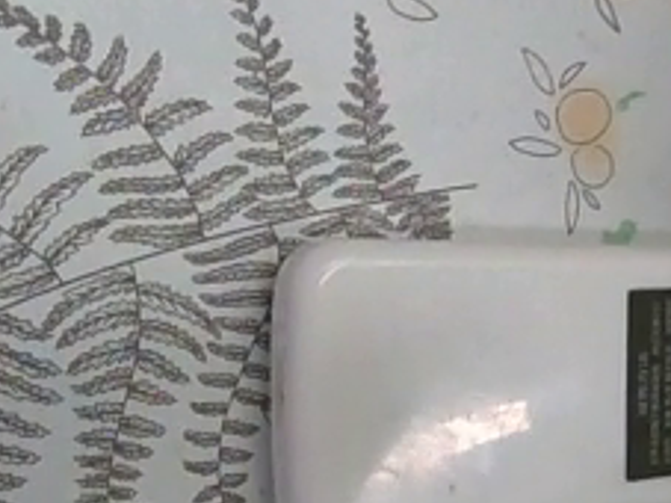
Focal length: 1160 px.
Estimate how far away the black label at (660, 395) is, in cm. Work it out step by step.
Physical size ≈ 3.6 cm
Edges: (660, 291), (660, 474)
Size in pixels = 474 - 291 = 183 px
Depth = focal length * physical size / size in pixels = 1160 * 3.6 / 183 = 22.8 cm
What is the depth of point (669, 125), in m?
0.241
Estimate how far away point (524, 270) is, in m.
0.209
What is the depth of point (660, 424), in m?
0.227
